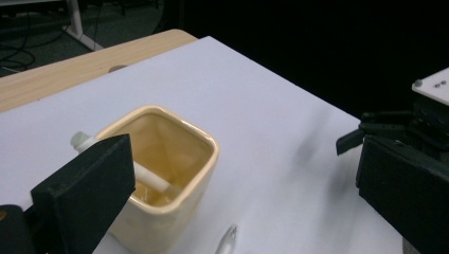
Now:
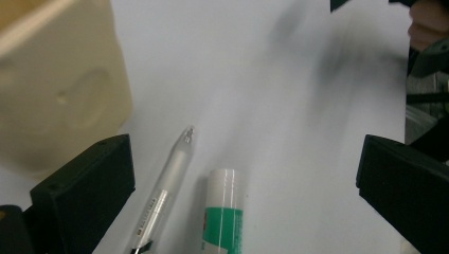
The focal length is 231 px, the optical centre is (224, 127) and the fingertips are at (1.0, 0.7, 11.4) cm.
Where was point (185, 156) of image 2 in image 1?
[231, 248]
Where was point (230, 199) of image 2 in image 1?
out of view
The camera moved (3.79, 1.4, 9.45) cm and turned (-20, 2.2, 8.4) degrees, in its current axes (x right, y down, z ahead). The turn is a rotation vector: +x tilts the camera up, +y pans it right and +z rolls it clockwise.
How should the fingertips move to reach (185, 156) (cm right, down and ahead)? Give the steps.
Same point in image 1: (231, 248)
Lens distortion: small
Without the rotation = (231, 248) rotated by (20, -2.2, -8.4) degrees = (232, 157)
Shift in x = 232 - 185 = 47 px
Pixels from centre = 232 - 224 = 8 px
Depth = (focal length * move right - pixels from centre * move ahead) / shift = (231 * 3.79 - 8 * 9.45) / 47 = (875.49 - 75.6) / 47 = 799.89 / 47 = 17.0 cm
Right of the camera = (x - centre x) * depth / focal length = (185 - 224) * 17.0 / 231 = -2.9 cm
Down from the camera = (y - centre y) * depth / focal length = (156 - 127) * 17.0 / 231 = 2.1 cm
Offset = (right, down, depth) - fingertips = (-2.9, 2.1, 17.0) - (1.0, 0.7, 11.4) = (-3.9, 1.4, 5.6) cm
If I closed now, would that point be between the fingertips? no
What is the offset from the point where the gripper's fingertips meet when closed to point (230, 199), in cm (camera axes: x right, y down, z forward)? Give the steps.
Same point in image 1: out of view, so can't triangulate
Estimated depth ~ 14.7 cm
Right of the camera = (x - centre x) * depth / focal length = (230 - 224) * 14.7 / 231 = 0.4 cm
Down from the camera = (y - centre y) * depth / focal length = (199 - 127) * 14.7 / 231 = 4.6 cm
Offset = (right, down, depth) - fingertips = (0.4, 4.6, 14.7) - (1.0, 0.7, 11.4) = (-0.6, 3.9, 3.3) cm
If I closed now, would that point be between the fingertips? no
